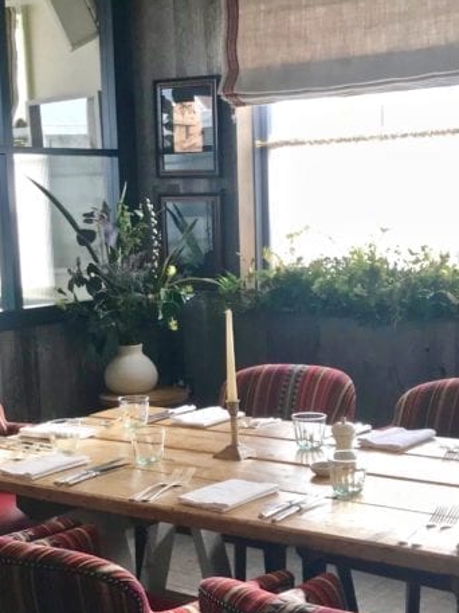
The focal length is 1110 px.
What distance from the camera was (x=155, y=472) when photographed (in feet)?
10.0

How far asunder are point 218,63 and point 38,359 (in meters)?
1.72

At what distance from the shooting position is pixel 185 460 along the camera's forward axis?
3.18m

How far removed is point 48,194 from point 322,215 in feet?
4.45

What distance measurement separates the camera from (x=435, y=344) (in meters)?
4.93

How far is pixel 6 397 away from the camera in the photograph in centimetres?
536

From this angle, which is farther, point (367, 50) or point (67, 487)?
point (367, 50)

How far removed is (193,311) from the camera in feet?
18.9

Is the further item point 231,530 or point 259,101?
point 259,101

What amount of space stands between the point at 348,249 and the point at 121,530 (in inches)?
102

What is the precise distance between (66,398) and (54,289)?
1.84 ft

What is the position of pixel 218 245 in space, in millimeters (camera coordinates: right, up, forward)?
(-60, 306, 5685)

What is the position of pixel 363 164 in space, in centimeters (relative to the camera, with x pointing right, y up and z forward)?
(63, 67, 536)

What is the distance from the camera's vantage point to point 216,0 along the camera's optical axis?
5.62m

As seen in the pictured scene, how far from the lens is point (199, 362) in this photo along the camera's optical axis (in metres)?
5.80

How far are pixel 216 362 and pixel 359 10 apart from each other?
1834 mm

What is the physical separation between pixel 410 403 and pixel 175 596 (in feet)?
4.18

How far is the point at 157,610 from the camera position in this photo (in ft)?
8.83

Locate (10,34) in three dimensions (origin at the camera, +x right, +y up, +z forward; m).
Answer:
(-1.08, 1.33, 5.53)

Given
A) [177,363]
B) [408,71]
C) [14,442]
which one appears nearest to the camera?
[14,442]

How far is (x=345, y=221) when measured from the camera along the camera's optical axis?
17.8 feet

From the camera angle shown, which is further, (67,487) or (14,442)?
(14,442)

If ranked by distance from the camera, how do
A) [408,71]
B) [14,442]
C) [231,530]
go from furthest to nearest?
[408,71], [14,442], [231,530]
